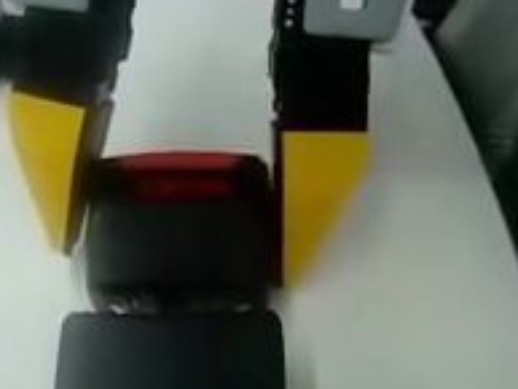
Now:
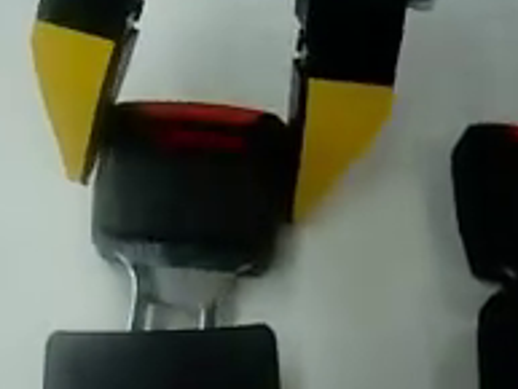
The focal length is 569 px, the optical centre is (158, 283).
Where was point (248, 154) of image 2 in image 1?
moved
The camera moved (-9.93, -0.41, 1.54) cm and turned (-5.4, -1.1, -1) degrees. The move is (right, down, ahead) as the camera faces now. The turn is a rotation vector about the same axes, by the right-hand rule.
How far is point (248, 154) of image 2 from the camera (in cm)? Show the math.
Same point in image 1: it moved, so can't triangulate
Depth ~ 14.5 cm
